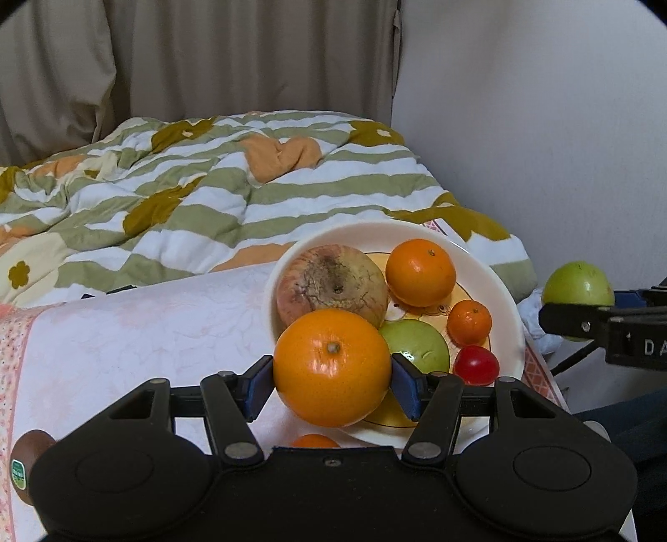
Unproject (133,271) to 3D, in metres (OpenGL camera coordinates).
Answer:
(-0.326, 0.031, -0.433)

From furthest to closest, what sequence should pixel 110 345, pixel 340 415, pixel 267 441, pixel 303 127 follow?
pixel 303 127, pixel 110 345, pixel 267 441, pixel 340 415

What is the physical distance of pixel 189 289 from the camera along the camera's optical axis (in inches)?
10.13

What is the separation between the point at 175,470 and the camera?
0.163 feet

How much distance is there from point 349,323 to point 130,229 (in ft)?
2.006

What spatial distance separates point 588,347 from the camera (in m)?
0.383

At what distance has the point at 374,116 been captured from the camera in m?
1.178

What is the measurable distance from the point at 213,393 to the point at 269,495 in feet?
0.168

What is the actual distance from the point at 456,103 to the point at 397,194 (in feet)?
1.370

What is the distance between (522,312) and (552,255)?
158mm

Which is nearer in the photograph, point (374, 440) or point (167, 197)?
point (374, 440)

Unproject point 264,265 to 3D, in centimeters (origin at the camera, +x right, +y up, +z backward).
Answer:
(-6.8, 2.5, -29.9)

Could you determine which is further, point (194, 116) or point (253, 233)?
point (194, 116)

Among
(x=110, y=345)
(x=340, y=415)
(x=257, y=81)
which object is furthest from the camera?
(x=257, y=81)

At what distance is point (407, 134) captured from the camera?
1.067 m

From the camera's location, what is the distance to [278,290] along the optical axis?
0.195m

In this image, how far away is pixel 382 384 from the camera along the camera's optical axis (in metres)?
0.132

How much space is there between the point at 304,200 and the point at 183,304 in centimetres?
48.2

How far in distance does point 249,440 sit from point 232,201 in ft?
1.990

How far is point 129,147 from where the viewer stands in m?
0.752

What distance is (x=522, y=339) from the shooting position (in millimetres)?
206

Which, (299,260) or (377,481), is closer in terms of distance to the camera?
(377,481)

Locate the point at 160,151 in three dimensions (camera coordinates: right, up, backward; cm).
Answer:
(-53.8, 43.2, -79.1)
